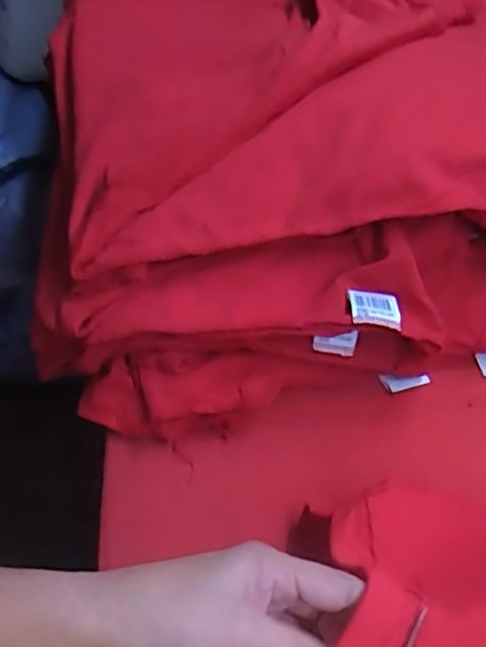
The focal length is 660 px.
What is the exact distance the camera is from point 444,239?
1.539 feet

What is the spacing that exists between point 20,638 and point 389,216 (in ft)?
1.072

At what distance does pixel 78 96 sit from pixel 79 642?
1.531ft

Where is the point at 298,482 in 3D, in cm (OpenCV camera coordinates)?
(4.0, 11.7, 46.9)

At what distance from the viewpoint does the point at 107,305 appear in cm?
47.3

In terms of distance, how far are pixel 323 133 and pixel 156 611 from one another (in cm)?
33.8

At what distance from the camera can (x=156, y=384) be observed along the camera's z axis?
0.457 m

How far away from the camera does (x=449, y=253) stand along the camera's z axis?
479 mm

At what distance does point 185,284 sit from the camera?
0.471 m

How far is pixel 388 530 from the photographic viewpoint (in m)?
0.370

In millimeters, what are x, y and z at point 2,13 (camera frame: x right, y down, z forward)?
(-423, -524, 1217)

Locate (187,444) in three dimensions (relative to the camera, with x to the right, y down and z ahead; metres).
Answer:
(-0.041, 0.091, 0.472)

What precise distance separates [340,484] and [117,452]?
164mm

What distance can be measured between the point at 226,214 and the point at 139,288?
0.255 ft

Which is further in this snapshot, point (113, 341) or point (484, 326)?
point (484, 326)

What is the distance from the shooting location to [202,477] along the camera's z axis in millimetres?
465

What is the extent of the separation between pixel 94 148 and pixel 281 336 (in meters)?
0.214

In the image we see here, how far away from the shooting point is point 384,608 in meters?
0.265

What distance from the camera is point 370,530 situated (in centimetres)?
36.7
